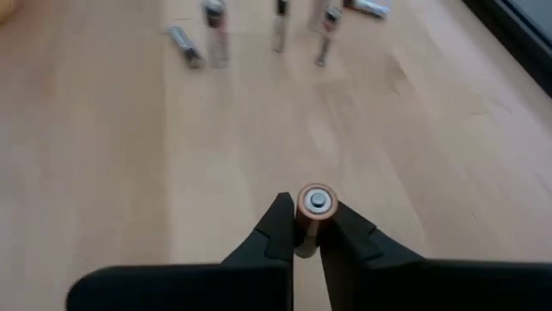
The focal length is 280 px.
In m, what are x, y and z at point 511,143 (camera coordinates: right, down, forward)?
(0.168, -0.009, 0.198)

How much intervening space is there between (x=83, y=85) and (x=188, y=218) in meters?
0.127

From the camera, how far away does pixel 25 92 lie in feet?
0.617

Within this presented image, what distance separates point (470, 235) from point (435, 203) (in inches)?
0.97

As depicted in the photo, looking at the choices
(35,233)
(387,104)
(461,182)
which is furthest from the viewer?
(387,104)

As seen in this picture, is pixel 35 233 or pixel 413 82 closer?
pixel 35 233

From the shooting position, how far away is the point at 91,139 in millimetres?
173

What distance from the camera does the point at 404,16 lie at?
26.9 centimetres

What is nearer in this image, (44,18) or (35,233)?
(35,233)

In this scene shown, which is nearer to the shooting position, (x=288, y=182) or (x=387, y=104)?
(x=288, y=182)

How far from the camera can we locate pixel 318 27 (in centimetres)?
24.4

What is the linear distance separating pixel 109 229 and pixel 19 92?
124mm

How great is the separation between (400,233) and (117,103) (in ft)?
0.645

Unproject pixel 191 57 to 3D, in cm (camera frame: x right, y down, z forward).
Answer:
(-6.2, -7.2, 20.6)

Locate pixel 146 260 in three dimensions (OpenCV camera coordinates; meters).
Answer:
(-0.065, 0.053, 0.140)

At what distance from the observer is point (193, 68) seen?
21.2cm

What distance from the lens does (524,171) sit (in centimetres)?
18.7

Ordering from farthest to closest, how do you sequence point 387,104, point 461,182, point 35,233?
point 387,104
point 461,182
point 35,233

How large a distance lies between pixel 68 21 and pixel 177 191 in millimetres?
184

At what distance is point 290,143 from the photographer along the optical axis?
184mm

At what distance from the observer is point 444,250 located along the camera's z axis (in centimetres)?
15.5

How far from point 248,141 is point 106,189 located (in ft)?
0.283

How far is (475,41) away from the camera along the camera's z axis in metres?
0.258
